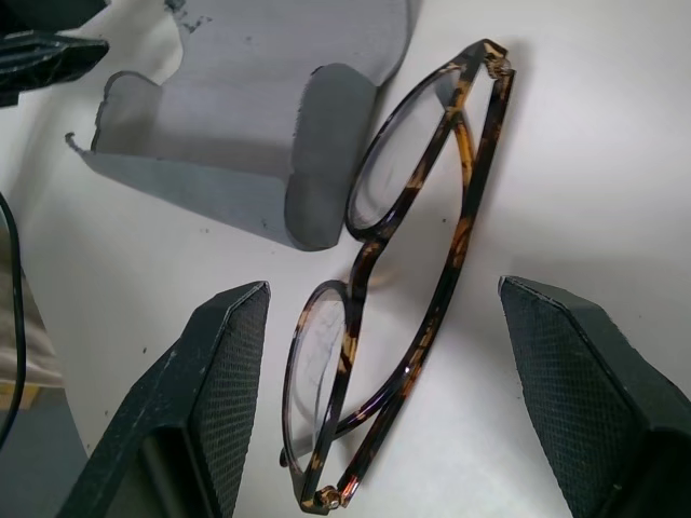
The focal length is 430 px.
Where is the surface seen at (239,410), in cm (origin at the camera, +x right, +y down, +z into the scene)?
(-1.8, 2.7, 7.6)

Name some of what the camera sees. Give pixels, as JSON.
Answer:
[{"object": "glasses", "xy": [405, 270]}]

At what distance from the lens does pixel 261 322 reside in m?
0.097

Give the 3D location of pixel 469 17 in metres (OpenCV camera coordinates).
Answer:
(0.040, -0.074, 0.130)

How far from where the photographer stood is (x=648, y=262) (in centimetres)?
9.1

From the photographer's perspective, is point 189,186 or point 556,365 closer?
point 556,365

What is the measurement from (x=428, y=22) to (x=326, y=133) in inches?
2.07

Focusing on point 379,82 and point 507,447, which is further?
point 379,82

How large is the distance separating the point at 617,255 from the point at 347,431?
0.278 ft

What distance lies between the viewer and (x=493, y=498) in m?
0.099

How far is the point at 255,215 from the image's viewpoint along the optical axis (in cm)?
13.4

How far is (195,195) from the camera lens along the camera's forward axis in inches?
6.12

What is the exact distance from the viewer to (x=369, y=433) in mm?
118

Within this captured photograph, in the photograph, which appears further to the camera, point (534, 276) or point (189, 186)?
point (189, 186)

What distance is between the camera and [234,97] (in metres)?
0.199

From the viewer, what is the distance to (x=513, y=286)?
0.091 meters

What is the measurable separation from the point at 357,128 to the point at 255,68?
0.084 m

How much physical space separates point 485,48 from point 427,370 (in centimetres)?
8.7
